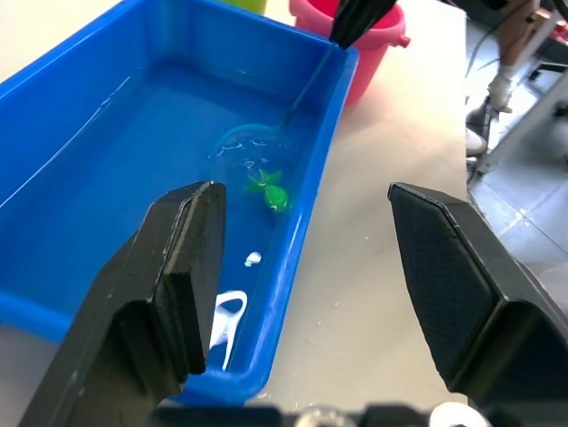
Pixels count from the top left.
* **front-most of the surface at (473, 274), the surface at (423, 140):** The surface at (473, 274)
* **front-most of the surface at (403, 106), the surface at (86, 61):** The surface at (86, 61)
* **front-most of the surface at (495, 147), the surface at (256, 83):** The surface at (256, 83)
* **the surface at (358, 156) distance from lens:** 34.7 cm
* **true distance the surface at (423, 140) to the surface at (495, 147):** 90.8 cm
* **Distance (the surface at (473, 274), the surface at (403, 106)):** 40.3 cm
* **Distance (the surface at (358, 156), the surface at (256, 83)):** 11.8 cm
